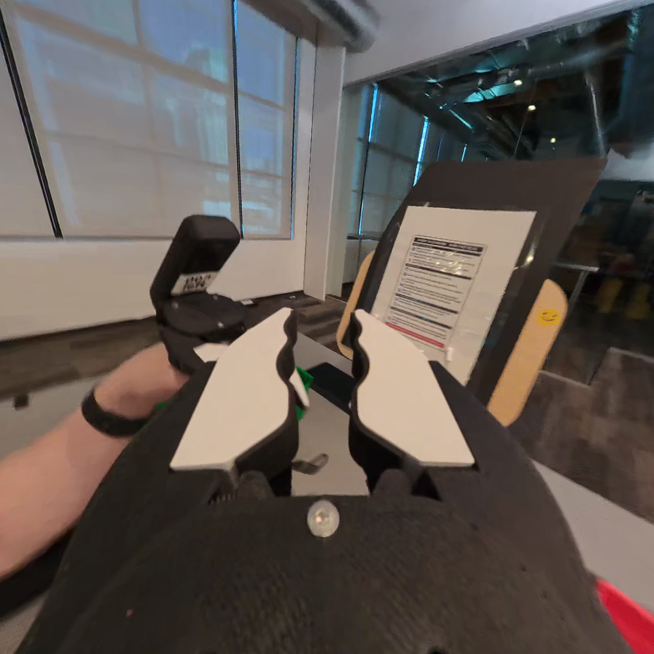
| depth at point (298, 335) (m) | 0.93 |
| Distance (the wooden stand located at (528, 358), point (298, 335)) (m) | 0.67 |
| camera distance point (107, 47) minus the wooden stand located at (528, 358) (m) | 1.61 |
| lens-to-point (170, 209) distance (m) | 2.58 |
| point (144, 89) depth estimate (m) | 2.20 |
